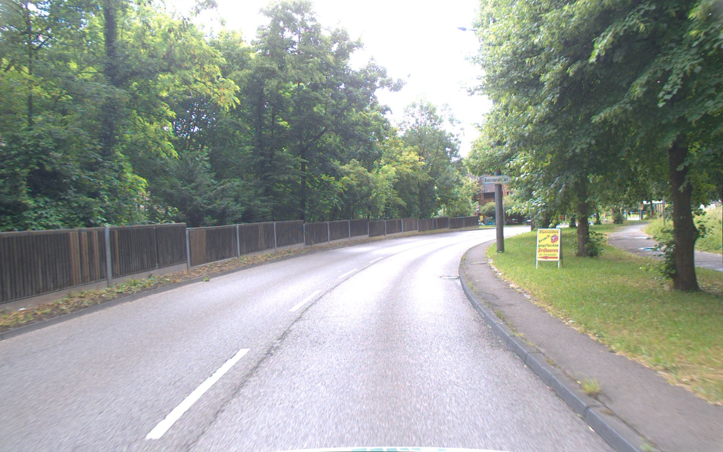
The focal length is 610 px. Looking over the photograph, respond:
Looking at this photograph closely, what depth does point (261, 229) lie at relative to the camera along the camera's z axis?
22.1 meters

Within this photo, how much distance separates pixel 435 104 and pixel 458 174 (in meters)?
6.81

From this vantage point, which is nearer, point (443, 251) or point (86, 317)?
point (86, 317)

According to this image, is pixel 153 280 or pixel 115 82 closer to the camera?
pixel 153 280

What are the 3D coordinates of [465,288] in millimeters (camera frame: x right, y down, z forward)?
(2311, 1490, 14372)

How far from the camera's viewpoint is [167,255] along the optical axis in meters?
14.6

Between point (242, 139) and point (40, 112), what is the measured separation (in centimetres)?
1974

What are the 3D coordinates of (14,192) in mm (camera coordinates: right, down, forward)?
(-6714, -538, 11554)

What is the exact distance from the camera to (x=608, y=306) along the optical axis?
360 inches

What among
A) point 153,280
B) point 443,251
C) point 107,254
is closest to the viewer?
point 107,254

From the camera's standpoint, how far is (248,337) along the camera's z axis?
801cm

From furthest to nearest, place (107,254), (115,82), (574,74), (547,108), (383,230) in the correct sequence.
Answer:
1. (383,230)
2. (115,82)
3. (107,254)
4. (547,108)
5. (574,74)

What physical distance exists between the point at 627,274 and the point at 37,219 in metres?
12.6

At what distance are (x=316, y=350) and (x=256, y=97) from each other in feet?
70.5

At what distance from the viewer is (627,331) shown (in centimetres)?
729

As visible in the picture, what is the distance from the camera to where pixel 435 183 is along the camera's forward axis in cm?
6224

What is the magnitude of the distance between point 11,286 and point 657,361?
8.53 meters

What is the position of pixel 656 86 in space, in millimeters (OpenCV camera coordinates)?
(4615, -2056, 9691)

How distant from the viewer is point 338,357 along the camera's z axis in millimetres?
6933

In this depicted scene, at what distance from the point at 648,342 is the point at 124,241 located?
1014 centimetres

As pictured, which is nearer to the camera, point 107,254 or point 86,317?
point 86,317

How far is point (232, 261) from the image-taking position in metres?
18.8

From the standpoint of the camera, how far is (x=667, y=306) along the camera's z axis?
29.9ft
